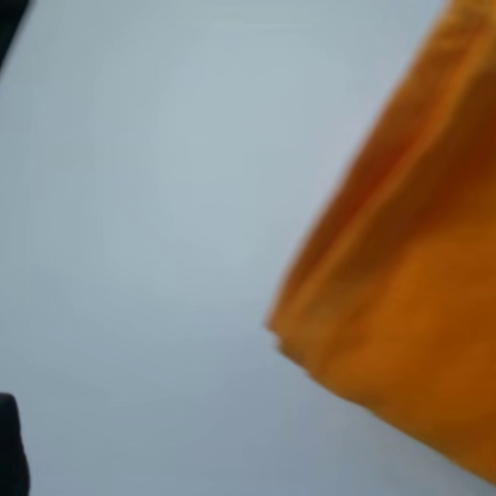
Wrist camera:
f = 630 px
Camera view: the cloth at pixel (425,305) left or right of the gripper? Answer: right
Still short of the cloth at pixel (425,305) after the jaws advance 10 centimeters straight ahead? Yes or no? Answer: yes
